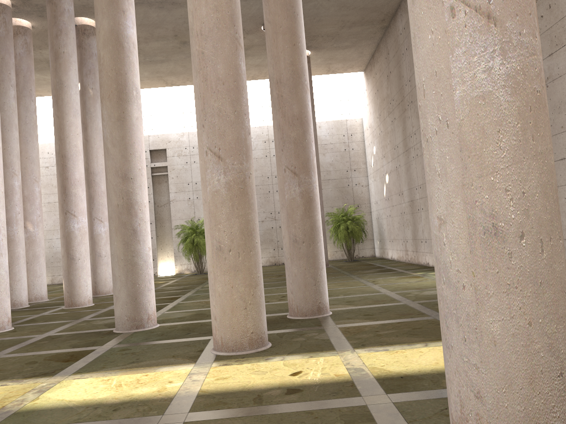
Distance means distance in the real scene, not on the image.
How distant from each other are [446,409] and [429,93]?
263 centimetres

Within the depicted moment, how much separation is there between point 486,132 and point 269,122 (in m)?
26.5

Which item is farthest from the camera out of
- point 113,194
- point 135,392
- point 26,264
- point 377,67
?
point 377,67

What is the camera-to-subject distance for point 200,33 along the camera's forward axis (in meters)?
7.07

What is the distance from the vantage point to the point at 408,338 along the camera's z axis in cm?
683

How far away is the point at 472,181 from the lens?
2.96 metres

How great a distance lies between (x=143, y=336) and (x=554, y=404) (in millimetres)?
7315

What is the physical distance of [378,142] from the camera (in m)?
25.4

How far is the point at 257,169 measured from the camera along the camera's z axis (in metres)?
28.7

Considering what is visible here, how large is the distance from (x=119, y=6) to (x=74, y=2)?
30.2 ft

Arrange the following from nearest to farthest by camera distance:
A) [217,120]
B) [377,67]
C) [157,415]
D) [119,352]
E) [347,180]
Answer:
[157,415]
[217,120]
[119,352]
[377,67]
[347,180]

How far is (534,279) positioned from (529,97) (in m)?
1.08

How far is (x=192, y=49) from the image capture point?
723cm

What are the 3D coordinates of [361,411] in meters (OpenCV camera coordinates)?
(0.67, 1.72, 4.23)

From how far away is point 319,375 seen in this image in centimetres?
540

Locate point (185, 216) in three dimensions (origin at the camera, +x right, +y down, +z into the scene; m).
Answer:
(-5.67, 0.27, 28.49)

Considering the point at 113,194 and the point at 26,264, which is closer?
the point at 113,194

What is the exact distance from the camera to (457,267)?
3.05 m

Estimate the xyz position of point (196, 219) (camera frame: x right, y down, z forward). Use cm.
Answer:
(-503, 43, 2848)

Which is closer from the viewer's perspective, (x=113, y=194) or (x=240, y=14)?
(x=240, y=14)

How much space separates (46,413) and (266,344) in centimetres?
303

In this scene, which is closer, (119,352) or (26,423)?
(26,423)

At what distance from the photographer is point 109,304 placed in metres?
14.8
